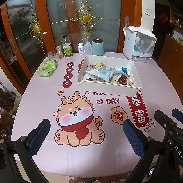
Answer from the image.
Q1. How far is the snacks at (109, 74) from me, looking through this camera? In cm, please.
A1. 38 cm

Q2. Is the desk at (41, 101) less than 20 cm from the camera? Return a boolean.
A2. false

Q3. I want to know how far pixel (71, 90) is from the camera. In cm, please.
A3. 45 cm

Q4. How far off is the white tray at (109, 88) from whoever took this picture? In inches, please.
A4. 16 in

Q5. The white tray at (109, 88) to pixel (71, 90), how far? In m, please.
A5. 0.20 m

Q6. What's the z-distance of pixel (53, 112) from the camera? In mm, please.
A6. 370 mm

